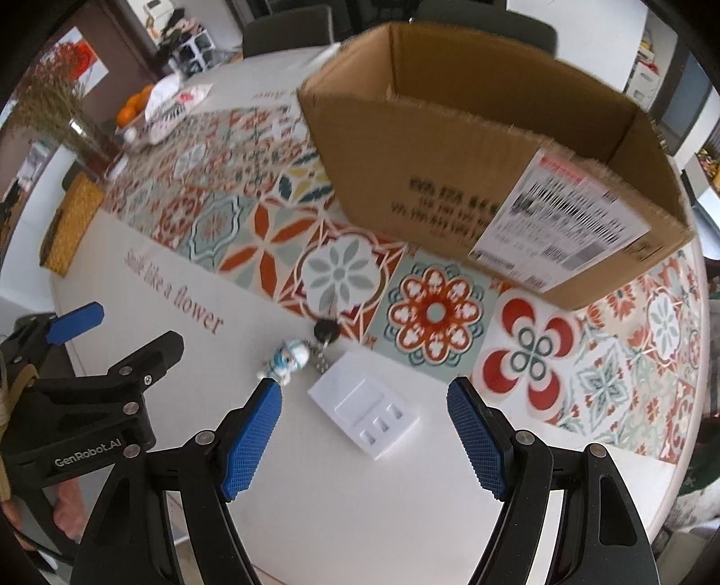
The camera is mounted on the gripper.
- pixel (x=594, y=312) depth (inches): 7.7
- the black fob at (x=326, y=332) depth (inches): 9.0
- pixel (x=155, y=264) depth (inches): 11.8
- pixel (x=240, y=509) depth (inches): 7.8
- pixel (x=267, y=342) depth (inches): 9.4
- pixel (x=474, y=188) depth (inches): 5.3
